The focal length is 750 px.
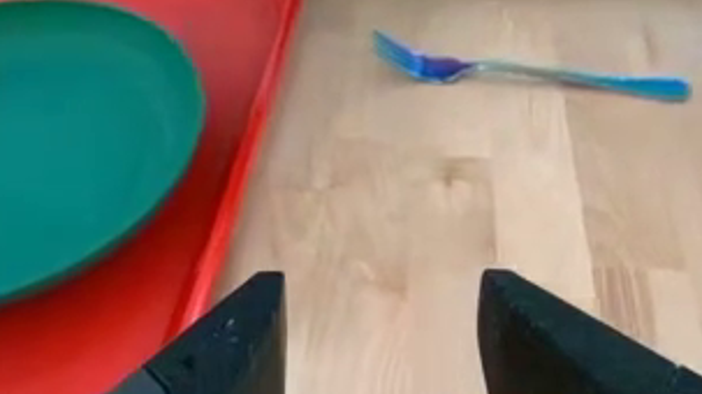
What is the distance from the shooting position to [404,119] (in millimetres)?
468

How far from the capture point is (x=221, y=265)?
0.394 meters

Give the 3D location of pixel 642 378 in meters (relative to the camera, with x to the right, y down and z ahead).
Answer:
(0.027, 0.017, 0.072)

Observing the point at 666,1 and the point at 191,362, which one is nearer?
the point at 191,362

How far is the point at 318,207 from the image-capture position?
42.0 cm

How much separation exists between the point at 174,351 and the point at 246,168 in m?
0.342

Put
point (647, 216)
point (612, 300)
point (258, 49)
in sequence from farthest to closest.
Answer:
point (258, 49) → point (647, 216) → point (612, 300)

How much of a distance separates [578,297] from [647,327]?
3.4 centimetres

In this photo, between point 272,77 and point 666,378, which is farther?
point 272,77

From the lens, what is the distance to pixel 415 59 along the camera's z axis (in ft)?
1.626

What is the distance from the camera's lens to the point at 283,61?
0.498 m

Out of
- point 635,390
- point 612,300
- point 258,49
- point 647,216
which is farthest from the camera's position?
point 258,49

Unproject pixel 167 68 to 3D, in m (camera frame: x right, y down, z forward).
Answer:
(-0.112, -0.079, 0.452)

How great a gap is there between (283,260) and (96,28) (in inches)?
8.29

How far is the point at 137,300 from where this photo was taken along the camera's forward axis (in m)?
0.379

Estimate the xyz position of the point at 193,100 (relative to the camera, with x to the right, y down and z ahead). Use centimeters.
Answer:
(-9.1, -5.5, 42.7)

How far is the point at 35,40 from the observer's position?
0.481 m

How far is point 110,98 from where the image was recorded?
453 millimetres

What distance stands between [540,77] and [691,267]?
161 mm

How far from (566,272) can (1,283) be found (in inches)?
11.39

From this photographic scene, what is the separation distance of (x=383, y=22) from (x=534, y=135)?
0.487ft

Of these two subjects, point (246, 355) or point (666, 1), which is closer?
point (246, 355)

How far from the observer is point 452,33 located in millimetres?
526
